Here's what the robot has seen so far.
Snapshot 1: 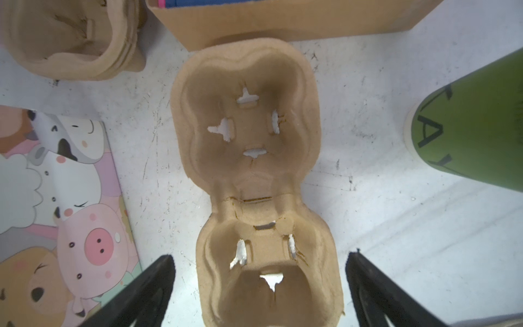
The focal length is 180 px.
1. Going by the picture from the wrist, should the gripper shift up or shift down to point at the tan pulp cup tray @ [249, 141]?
up
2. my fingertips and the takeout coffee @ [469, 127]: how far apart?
roughly 13.4 cm
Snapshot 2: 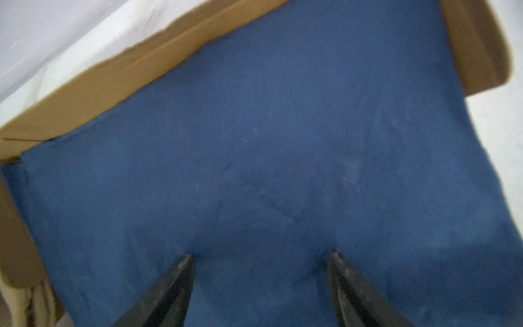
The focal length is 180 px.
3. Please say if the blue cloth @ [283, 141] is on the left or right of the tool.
right
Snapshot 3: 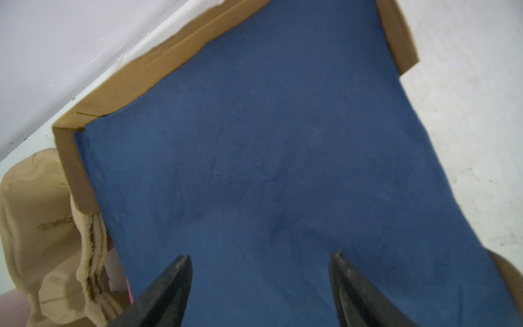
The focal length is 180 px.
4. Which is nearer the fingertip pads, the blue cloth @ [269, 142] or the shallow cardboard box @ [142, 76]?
the blue cloth
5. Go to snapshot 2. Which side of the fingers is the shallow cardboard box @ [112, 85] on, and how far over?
left by 6.5 cm
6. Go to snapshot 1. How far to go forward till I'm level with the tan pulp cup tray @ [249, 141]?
roughly 10.3 cm
